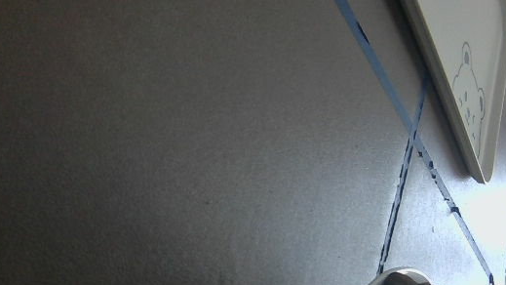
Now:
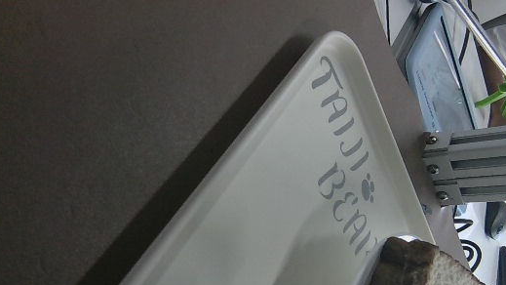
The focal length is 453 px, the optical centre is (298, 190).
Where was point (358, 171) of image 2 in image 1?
out of view
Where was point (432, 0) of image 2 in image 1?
out of view
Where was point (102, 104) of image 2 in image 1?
out of view
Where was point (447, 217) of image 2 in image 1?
out of view
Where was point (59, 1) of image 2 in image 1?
out of view
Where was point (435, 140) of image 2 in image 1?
out of view
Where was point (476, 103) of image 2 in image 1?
out of view
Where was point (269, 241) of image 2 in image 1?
out of view
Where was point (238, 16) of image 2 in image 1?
out of view
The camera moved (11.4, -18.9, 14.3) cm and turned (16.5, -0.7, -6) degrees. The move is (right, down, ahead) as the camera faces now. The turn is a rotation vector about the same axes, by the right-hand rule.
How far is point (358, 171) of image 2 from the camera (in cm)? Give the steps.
Same point in image 1: out of view, so can't triangulate
Depth by eye ≈ 31.0 cm
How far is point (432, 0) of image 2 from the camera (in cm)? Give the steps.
Same point in image 1: out of view, so can't triangulate
Depth by eye ≈ 71.0 cm
